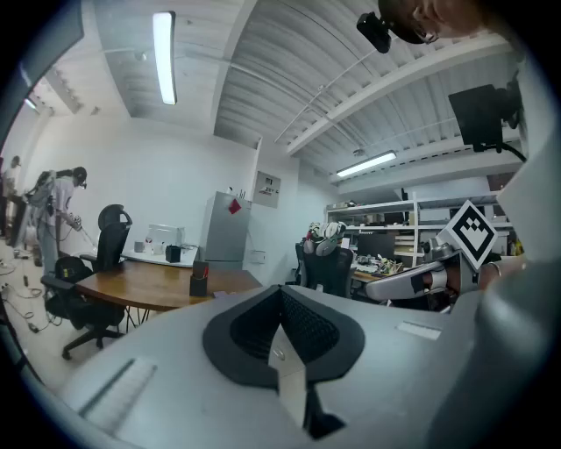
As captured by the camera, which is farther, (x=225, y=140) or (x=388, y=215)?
(x=388, y=215)

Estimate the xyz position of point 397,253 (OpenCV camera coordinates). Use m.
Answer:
(1.945, 0.507, 1.748)

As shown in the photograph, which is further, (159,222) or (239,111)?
(239,111)

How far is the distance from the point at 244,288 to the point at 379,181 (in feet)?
12.12

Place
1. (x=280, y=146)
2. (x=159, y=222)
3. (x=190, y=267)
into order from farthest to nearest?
1. (x=280, y=146)
2. (x=159, y=222)
3. (x=190, y=267)

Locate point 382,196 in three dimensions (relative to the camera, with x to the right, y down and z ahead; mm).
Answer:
(3057, -769, 3350)

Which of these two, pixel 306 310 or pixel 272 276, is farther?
pixel 272 276

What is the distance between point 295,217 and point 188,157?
234.4cm

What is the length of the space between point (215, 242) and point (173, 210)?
3.131ft

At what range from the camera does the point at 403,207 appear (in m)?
2.00

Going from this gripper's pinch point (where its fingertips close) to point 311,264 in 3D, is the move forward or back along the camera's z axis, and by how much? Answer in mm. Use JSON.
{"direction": "forward", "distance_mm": 1153}

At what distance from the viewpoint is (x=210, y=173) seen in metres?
1.99

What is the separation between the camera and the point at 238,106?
1.65m

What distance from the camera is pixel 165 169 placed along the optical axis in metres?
1.59

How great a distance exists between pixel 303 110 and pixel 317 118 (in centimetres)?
32.5

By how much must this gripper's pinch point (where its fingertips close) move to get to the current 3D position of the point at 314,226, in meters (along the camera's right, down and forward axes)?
(0.291, -0.017, 1.035)

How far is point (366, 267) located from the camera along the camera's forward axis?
1.61 metres

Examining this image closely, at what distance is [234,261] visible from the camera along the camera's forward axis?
65.66 inches

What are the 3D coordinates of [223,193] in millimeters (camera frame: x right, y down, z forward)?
(-710, -363, 1548)

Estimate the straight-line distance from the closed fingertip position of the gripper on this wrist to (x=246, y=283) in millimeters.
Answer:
844

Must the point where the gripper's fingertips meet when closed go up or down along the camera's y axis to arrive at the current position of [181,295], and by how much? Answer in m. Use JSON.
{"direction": "down", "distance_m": 0.292}

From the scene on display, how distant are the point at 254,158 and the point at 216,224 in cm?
156.8

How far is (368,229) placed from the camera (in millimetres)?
2308

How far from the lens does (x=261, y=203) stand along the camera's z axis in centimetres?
227.8

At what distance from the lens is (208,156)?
1961 millimetres

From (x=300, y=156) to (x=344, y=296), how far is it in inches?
115.04

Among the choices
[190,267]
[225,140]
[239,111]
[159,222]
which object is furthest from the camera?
[225,140]
